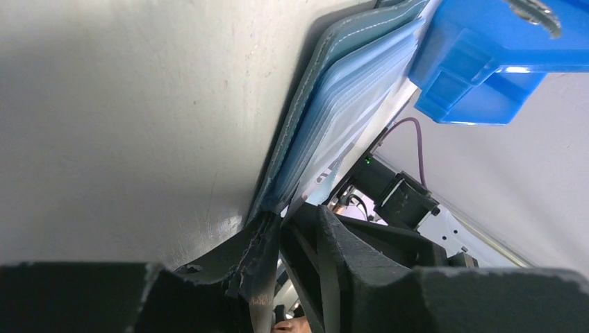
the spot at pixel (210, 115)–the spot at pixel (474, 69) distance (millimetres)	213
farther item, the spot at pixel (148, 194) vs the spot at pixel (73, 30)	spot at pixel (148, 194)
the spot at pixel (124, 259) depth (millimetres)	72
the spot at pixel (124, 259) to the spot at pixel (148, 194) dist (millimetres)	21
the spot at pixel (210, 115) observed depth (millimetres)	65
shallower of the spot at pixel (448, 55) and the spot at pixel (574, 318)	spot at pixel (574, 318)
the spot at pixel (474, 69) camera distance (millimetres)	210
